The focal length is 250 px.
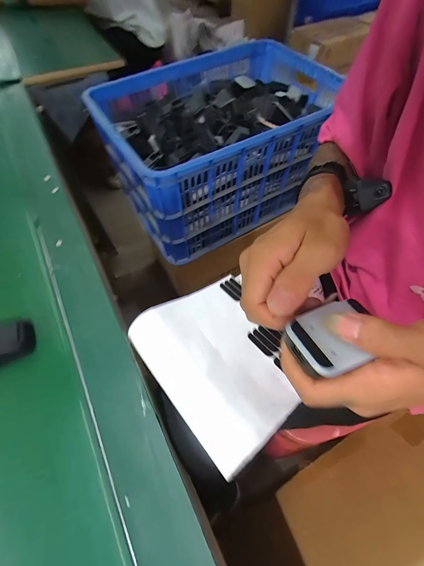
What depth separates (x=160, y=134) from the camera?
1.839 feet

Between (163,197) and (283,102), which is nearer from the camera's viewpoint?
(163,197)

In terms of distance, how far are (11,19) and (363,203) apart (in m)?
1.596

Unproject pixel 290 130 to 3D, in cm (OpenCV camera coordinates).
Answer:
(17.0, -32.8, 53.3)

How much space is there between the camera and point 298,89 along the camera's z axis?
68.8cm

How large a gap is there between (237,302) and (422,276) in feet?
0.698

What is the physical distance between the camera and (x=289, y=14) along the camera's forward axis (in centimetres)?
185.3

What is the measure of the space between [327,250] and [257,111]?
0.634 m

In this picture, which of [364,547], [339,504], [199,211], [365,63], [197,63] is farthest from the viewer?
[197,63]

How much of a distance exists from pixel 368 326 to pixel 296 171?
640mm

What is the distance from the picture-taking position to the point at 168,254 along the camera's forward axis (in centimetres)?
68.6

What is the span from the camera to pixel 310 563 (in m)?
0.388

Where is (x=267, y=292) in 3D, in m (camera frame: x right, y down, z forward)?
(0.040, 0.007, 0.178)

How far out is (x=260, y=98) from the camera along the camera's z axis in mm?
688

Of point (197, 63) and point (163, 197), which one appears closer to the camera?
point (163, 197)

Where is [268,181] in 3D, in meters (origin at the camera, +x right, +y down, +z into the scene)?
(0.148, -0.266, 0.650)

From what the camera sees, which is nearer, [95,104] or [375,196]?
[375,196]

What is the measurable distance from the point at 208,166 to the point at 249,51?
0.590 m

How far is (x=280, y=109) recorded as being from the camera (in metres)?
0.643

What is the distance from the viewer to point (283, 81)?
0.763 m

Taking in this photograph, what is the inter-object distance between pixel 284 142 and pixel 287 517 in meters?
0.753

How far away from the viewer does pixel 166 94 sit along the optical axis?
68.0cm

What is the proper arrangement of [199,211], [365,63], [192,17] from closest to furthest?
[365,63], [199,211], [192,17]
